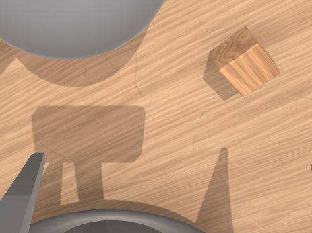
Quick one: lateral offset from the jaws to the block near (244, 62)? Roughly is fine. Best guess: 3 centimetres right.
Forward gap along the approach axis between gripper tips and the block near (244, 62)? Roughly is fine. Approx. 5 centimetres.
